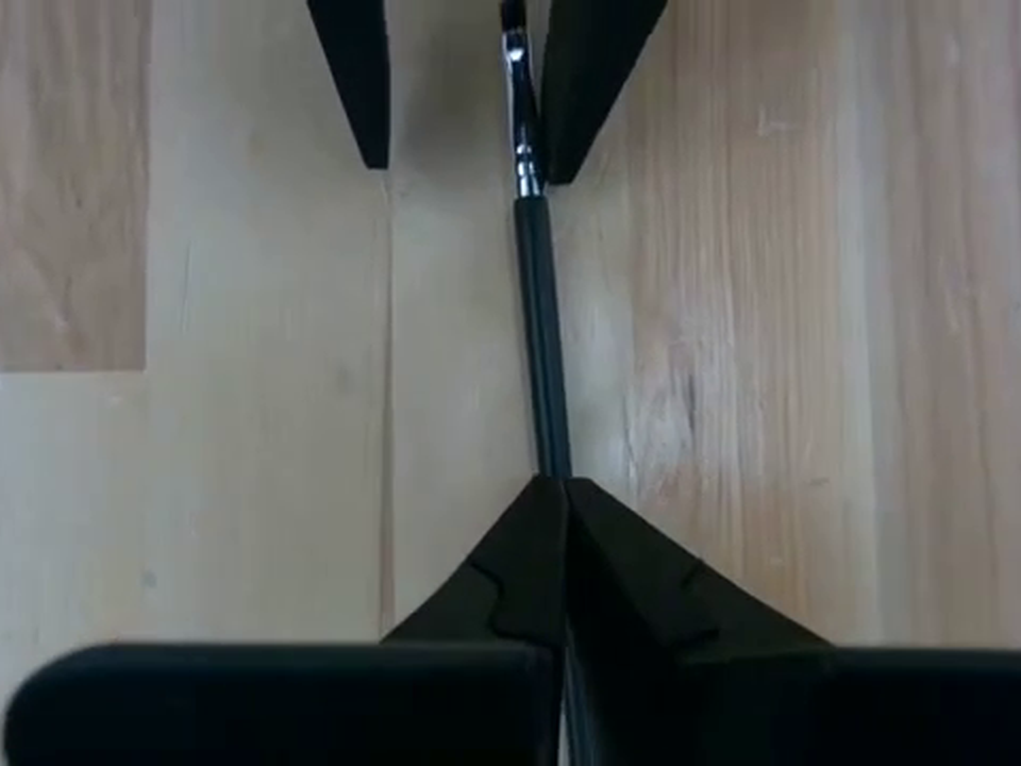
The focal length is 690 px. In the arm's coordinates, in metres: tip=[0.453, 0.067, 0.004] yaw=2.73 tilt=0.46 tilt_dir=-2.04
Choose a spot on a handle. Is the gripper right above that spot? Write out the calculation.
Handle: pixel (547, 435)
Going straight down, the gripper lands at: (556, 498)
Offset right in the picture ≈ -0.003 m
Offset up in the picture ≈ 0.011 m
Picture right, in the arm's axes = (cos(yaw), sin(yaw)) = (cos(2.73), sin(2.73)) = (-0.916, 0.400)
Picture up, in the arm's axes = (-sin(yaw), cos(yaw)) = (-0.400, -0.916)
Move = offset right · picture right + offset up · picture up = -0.003 · (-0.916, 0.400) + 0.011 · (-0.400, -0.916) = (-0.002, -0.011) m
New position = tip + move = (0.453, 0.067) + (-0.002, -0.011) = (0.451, 0.056) m
Length of the move = √((-0.002)² + (-0.011)²) = 0.011 m
Lined up (within 0.02 m)? 0.011 < 0.02, so yes
